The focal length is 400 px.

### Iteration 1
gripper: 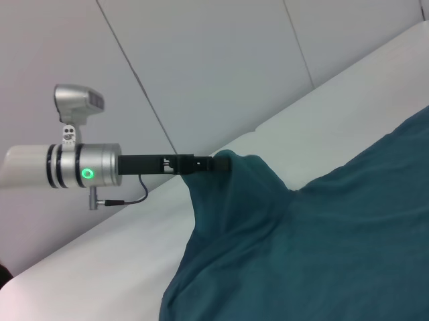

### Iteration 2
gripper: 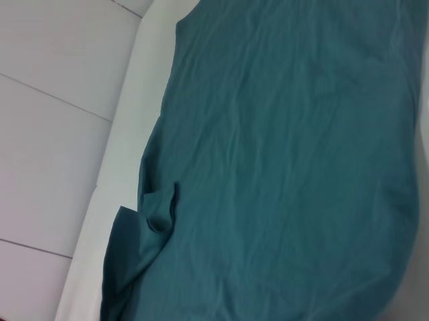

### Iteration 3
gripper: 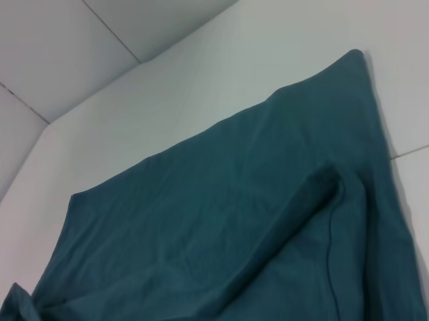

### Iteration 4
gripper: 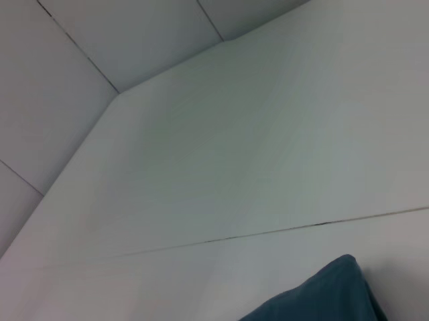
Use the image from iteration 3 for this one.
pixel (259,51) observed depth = 26.3 inches
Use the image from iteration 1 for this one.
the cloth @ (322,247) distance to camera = 18.1 inches
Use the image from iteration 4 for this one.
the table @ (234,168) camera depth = 22.4 inches
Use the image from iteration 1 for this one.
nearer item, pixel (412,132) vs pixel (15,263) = pixel (412,132)
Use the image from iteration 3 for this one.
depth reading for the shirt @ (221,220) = 17.9 inches
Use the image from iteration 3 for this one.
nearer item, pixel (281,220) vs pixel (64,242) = pixel (281,220)
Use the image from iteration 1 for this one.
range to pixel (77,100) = 19.8 inches
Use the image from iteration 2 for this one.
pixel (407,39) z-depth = 14.1 inches
